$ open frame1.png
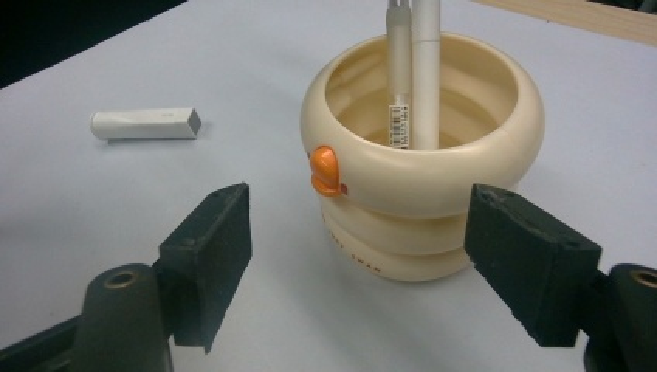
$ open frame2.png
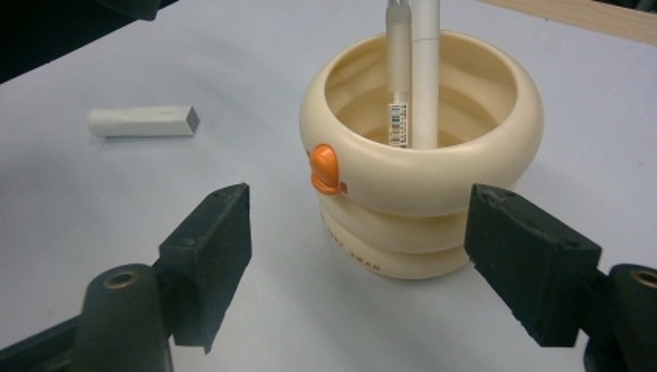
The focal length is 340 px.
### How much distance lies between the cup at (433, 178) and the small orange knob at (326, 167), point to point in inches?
approx. 1.5 in

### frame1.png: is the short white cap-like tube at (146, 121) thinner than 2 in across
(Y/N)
Y

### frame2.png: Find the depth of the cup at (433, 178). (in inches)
approx. 4.6 in

